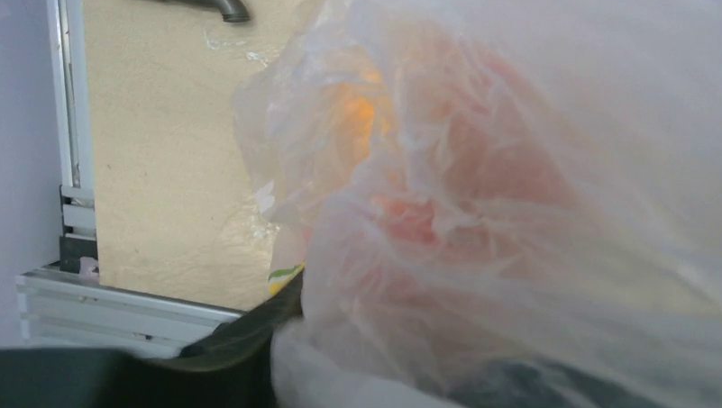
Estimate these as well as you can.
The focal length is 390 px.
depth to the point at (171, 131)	13 in
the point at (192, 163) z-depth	13 in
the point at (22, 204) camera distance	14 in
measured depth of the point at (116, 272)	15 in
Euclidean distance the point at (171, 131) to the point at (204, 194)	2 in
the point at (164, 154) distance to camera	13 in
